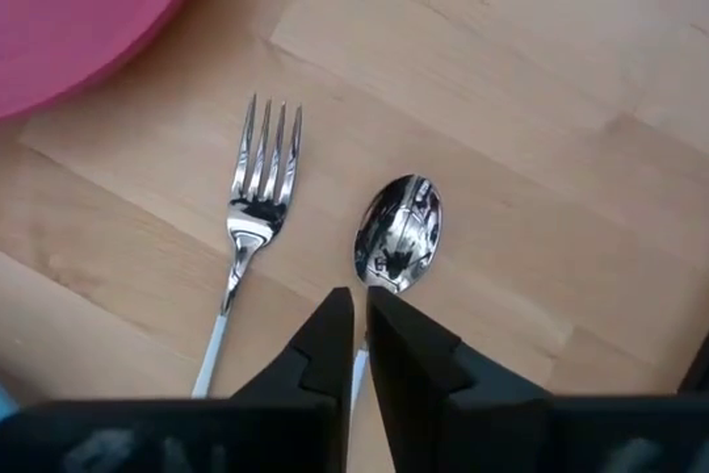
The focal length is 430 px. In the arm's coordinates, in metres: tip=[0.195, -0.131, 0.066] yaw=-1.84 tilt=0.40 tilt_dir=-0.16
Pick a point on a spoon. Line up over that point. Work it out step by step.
Spoon: at (399, 250)
Where the gripper would land: (355, 288)
Gap right in the image ≈ 0.016 m
Gap up in the image ≈ 0.016 m
Image right, in the arm's axes = (cos(yaw), sin(yaw)) = (cos(-1.84), sin(-1.84)) = (-0.266, -0.964)
Image up, in the arm's axes = (-sin(yaw), cos(yaw)) = (0.964, -0.266)
Move = gap right × image right + gap up × image up = 0.016 × (-0.266, -0.964) + 0.016 × (0.964, -0.266) = (0.011, -0.020) m
Goal = tip + move = (0.195, -0.131) + (0.011, -0.020) = (0.206, -0.151) m
Distance to move = √(0.011² + (-0.020)²) = 0.023 m
Lined up already (within 0.02 m)? 0.023 ≥ 0.02, so no
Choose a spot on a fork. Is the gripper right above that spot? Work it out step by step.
Fork: at (257, 197)
Where the gripper would land: (355, 288)
Gap right in the image ≈ -0.043 m
Gap up in the image ≈ 0.039 m
Image right, in the arm's axes = (cos(yaw), sin(yaw)) = (cos(-1.84), sin(-1.84)) = (-0.266, -0.964)
Image up, in the arm's axes = (-sin(yaw), cos(yaw)) = (0.964, -0.266)
Move = gap right × image right + gap up × image up = -0.043 × (-0.266, -0.964) + 0.039 × (0.964, -0.266) = (0.049, 0.031) m
Goal = tip + move = (0.195, -0.131) + (0.049, 0.031) = (0.244, -0.100) m
Distance to move = √(0.049² + 0.031²) = 0.058 m
Lined up (within 0.02 m)? 0.058 ≥ 0.02, so no
